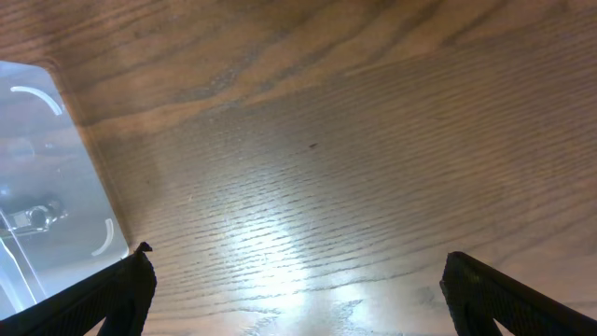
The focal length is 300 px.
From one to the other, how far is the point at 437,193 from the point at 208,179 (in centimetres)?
17.5

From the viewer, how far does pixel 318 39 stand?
20.4 cm

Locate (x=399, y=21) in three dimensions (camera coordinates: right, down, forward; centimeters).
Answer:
(6.8, -9.5, 19.8)

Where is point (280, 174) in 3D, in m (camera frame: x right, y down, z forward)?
(-0.012, 0.006, 0.232)

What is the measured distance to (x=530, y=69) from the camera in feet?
0.653

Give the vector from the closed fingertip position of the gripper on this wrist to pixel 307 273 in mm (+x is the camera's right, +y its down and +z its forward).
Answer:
(10, 55, 158)

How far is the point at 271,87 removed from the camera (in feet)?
0.705

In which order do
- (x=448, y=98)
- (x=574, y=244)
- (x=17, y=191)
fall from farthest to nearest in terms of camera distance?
1. (x=17, y=191)
2. (x=574, y=244)
3. (x=448, y=98)

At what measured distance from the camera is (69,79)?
224mm

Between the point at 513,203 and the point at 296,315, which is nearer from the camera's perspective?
the point at 513,203

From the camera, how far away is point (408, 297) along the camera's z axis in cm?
25.2

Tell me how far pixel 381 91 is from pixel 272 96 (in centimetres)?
7.6

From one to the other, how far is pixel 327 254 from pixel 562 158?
0.184m

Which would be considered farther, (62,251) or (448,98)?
(62,251)

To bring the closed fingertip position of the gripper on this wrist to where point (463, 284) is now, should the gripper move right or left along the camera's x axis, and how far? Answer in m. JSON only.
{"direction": "right", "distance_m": 0.047}

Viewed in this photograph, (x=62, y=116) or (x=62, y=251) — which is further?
(x=62, y=251)

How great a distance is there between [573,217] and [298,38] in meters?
0.240

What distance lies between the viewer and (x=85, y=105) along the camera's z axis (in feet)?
0.751

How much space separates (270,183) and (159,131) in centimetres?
9.4

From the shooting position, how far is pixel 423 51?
0.660ft

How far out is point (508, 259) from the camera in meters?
0.236

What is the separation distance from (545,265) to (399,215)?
0.401 feet

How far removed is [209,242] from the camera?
252 millimetres

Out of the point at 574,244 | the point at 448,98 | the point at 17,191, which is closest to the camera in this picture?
the point at 448,98

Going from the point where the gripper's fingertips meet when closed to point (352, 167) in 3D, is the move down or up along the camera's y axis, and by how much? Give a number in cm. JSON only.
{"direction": "up", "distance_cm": 3.4}

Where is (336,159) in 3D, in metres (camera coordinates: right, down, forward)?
(0.030, -0.006, 0.225)

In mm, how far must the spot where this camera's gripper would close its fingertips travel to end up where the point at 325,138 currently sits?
140
